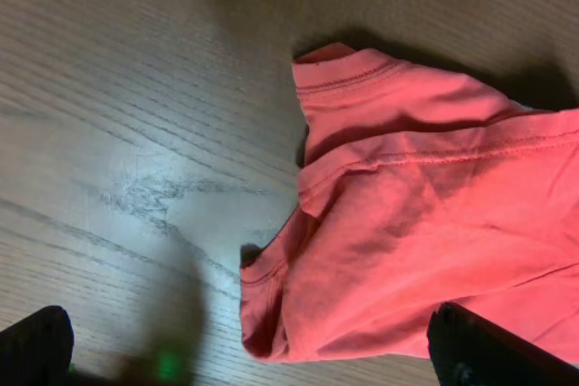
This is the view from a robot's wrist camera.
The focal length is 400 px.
How far ahead of the fingertips, along the approach axis, is the red fabric at (x=473, y=194)?
A. 28 cm
B. 14 cm
B

Please say whether the red fabric at (x=473, y=194) lies to the right of the robot's hand.
A. Yes
B. No
A

